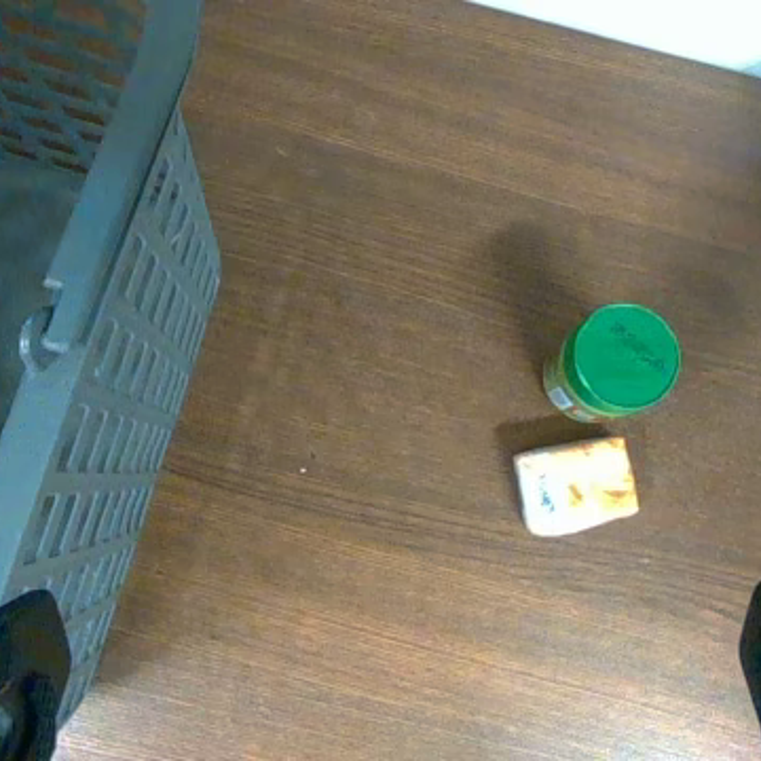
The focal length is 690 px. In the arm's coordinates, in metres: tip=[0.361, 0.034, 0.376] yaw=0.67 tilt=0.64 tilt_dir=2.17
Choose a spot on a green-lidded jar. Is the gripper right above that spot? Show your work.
Green-lidded jar: pixel (611, 370)
Going straight down, the gripper lands at: (381, 534)
Offset right in the image: about 0.139 m
Offset up in the image: about 0.101 m
Image right, in the arm's axes = (cos(yaw), sin(yaw)) = (cos(0.67), sin(0.67)) = (0.784, 0.621)
Image up, in the arm's axes = (-sin(yaw), cos(yaw)) = (-0.621, 0.784)
Move = offset right * image right + offset up * image up = 0.139 * (0.784, 0.621) + 0.101 * (-0.621, 0.784) = (0.046, 0.166) m
Goal = tip + move = (0.361, 0.034) + (0.046, 0.166) = (0.407, 0.200) m
Distance to move = sqrt(0.046^2 + 0.166^2) = 0.172 m
Lined up (within 0.02 m)? 0.172 >= 0.02, so no
